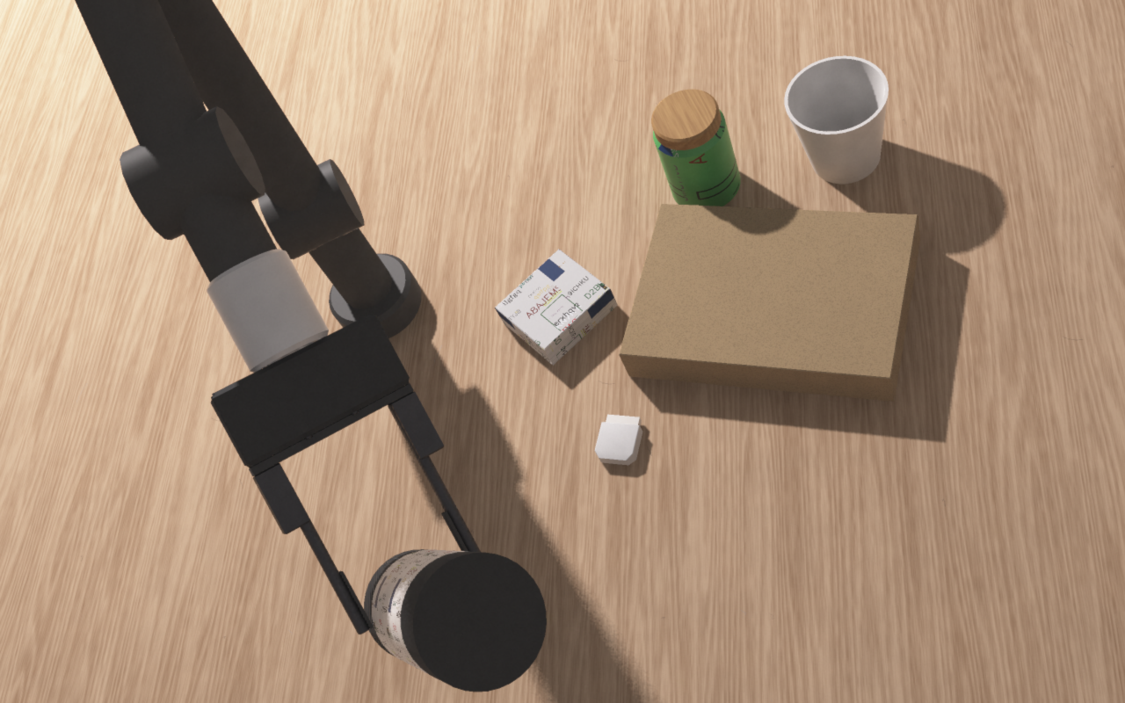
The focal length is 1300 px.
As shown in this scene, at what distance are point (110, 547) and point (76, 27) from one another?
762 mm

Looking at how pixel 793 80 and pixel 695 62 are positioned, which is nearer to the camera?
pixel 793 80

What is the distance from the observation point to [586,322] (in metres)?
1.161

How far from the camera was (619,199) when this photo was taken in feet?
4.081

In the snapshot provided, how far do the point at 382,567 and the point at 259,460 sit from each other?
0.379ft

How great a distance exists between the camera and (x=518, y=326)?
116.3cm

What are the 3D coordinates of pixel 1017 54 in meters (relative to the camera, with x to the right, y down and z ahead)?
(0.420, -0.274, 1.199)

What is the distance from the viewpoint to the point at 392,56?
144.2 cm

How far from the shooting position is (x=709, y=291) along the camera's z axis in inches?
43.77

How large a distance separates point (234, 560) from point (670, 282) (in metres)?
0.457

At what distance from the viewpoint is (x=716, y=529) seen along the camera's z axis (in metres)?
1.037

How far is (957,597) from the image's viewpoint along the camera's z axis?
0.955 m

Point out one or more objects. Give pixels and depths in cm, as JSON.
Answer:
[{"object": "box", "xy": [556, 306], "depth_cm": 116.3}, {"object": "plug", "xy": [619, 439], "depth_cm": 109.1}]

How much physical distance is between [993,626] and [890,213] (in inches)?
15.12

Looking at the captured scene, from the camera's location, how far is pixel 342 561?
112.1cm

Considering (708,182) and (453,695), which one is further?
(708,182)

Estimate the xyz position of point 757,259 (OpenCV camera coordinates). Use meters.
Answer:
(0.167, -0.079, 1.115)

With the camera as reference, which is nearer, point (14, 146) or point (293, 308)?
point (293, 308)
